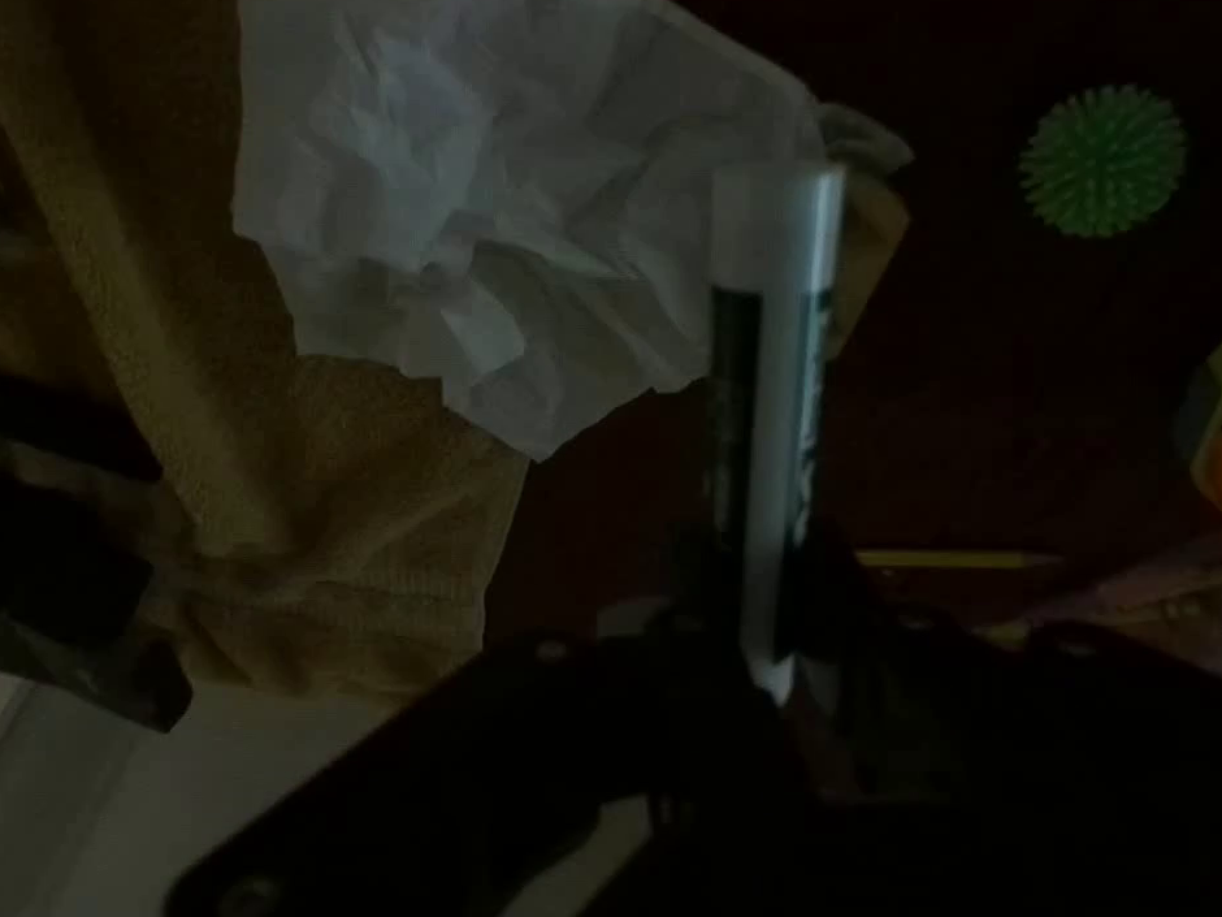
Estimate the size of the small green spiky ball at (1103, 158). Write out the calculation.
Actual size ≈ 3.9 cm
Endpoints: (1069, 97), (1139, 223)
Apparent size = √((1139 - 1069)² + (223 - 97)²) = 144 px
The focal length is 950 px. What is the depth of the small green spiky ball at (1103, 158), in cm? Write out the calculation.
Depth = focal length × actual size / apparent size = 950 × 3.9 / 144 = 25.7 cm
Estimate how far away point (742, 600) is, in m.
0.156
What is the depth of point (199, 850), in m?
1.757
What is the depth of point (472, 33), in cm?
25.7
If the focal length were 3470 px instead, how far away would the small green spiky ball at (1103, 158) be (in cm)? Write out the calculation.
Depth = focal length × actual size / apparent size = 3470 × 3.9 / 144 = 94.0 cm
